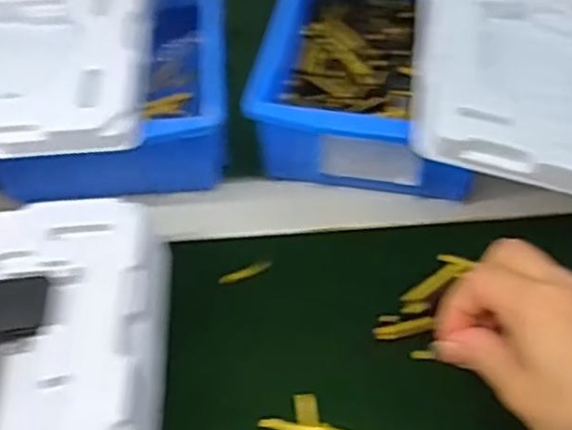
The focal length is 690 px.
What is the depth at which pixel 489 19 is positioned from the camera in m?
0.394

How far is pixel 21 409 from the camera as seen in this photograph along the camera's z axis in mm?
295

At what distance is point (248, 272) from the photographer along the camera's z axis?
38.1cm

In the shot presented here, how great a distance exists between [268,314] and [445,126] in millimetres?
135

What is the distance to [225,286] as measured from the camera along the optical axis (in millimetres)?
374

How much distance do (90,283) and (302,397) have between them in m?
0.114

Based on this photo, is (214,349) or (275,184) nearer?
(214,349)

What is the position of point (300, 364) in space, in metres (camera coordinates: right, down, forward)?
(0.008, 0.076, 0.350)

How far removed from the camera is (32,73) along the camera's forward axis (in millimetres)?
372

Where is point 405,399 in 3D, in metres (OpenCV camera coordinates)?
(0.059, 0.089, 0.333)

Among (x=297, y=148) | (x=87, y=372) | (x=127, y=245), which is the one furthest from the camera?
(x=297, y=148)

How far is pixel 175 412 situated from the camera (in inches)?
12.87

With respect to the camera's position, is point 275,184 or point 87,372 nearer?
point 87,372

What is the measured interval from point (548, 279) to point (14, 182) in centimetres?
29.3

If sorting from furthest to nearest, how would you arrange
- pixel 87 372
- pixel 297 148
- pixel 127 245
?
pixel 297 148 > pixel 127 245 > pixel 87 372

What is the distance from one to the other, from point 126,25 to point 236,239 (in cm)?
13.5

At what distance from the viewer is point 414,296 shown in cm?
36.4

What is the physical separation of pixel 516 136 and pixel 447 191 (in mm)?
67

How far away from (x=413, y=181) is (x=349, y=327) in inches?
3.62

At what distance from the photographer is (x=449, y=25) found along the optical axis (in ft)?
1.259

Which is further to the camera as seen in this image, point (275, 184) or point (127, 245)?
point (275, 184)

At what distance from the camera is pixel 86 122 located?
343mm

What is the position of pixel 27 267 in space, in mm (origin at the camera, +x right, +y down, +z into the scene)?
(-123, 25, 336)
